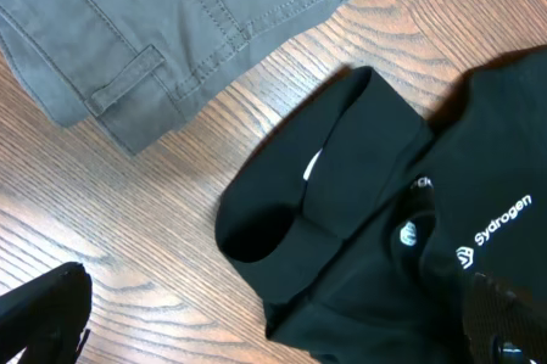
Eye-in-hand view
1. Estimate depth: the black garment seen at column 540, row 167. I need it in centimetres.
34.3cm
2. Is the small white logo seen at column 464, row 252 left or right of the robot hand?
right
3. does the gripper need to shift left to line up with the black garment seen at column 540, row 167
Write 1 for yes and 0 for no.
0
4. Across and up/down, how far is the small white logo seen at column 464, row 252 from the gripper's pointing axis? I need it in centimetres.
right 15.7cm, down 15.7cm
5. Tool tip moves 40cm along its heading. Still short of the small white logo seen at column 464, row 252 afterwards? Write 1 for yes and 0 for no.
0
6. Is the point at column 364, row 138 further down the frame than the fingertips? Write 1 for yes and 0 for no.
0
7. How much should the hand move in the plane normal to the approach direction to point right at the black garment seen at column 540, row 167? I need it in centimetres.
right 22.7cm, down 9.6cm
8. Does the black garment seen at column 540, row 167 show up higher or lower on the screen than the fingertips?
higher
